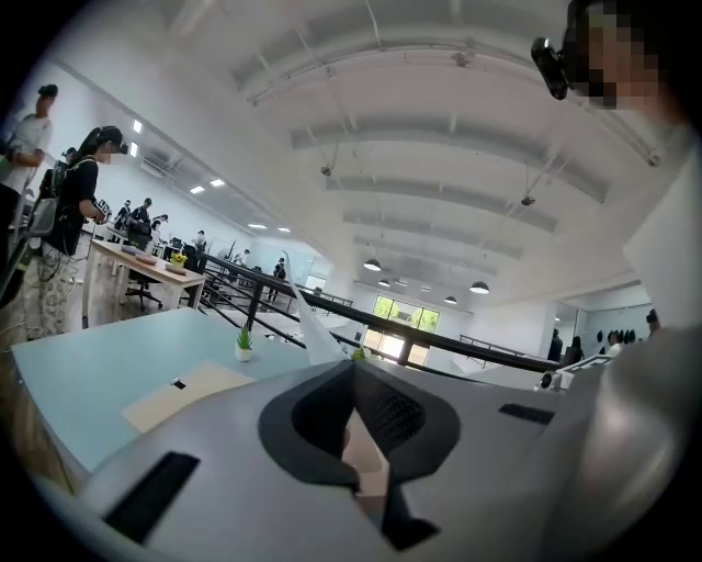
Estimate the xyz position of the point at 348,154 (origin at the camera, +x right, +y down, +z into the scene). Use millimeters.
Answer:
(-73, -2508, 2820)

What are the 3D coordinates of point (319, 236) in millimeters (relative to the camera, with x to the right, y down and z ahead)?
(-906, -1234, 4522)

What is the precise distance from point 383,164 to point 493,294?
20.822ft

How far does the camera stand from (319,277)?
19.494 ft

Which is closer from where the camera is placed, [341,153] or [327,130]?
[327,130]

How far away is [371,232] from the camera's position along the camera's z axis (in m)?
5.64

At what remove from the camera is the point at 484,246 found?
13.219 feet

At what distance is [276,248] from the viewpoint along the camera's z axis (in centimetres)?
562.3

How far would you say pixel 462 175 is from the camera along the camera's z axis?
250.8 cm

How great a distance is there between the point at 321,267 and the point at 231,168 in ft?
14.10

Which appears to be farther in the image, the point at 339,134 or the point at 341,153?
the point at 341,153

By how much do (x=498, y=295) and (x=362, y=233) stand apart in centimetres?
595.8

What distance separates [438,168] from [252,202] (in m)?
3.51

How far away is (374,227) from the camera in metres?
5.31

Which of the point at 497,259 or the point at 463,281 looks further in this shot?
the point at 463,281

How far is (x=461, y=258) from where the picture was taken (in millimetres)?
5002

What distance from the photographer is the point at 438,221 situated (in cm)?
416.6
